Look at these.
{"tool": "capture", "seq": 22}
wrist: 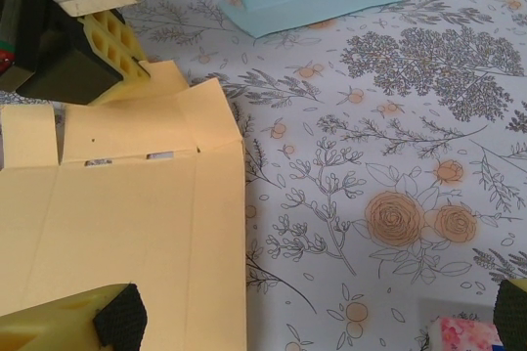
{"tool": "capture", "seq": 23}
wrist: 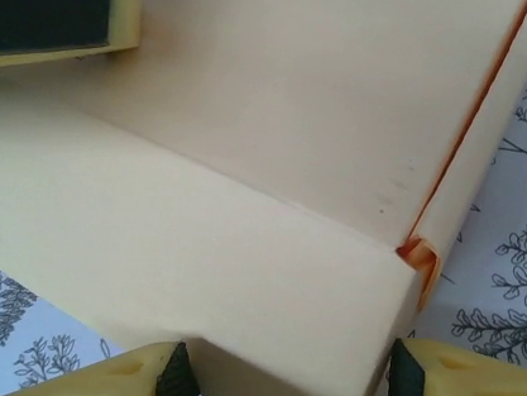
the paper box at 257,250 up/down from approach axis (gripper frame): Up: 2.0 cm.
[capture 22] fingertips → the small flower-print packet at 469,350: 14.1 cm.
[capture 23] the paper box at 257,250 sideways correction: Left: 0.6 cm.
